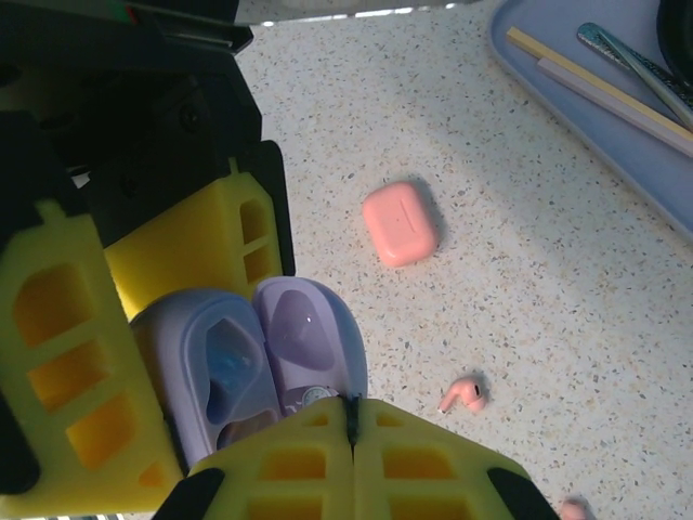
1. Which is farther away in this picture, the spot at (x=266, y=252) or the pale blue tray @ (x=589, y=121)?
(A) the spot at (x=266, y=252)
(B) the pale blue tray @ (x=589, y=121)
(B) the pale blue tray @ (x=589, y=121)
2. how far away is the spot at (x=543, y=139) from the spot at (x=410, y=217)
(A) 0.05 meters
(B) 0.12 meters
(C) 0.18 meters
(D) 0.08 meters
(B) 0.12 meters
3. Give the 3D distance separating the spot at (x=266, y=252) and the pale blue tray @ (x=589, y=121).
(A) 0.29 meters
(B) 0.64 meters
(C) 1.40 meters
(A) 0.29 meters
